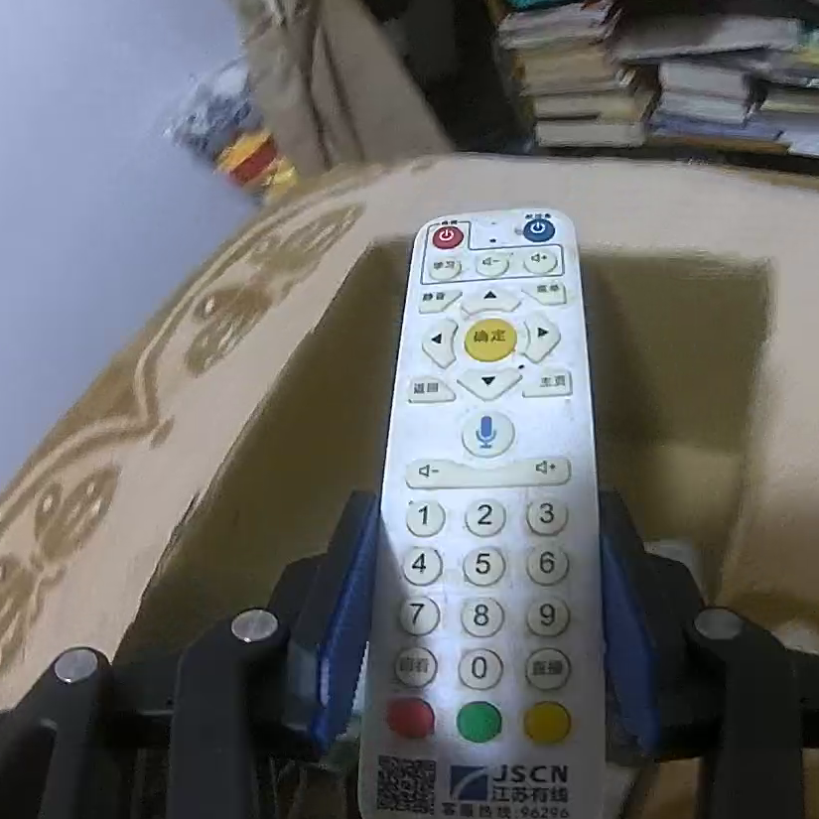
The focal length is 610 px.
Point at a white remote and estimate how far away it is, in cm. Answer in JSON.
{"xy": [482, 751], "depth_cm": 8.6}
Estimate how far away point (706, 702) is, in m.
0.07
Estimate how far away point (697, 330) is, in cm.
18.5
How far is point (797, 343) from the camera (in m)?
0.26
